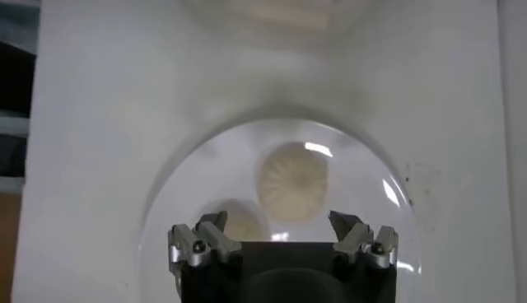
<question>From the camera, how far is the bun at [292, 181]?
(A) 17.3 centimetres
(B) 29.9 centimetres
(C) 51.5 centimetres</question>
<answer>B</answer>
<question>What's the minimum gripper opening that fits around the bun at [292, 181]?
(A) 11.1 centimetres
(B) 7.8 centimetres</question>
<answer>B</answer>
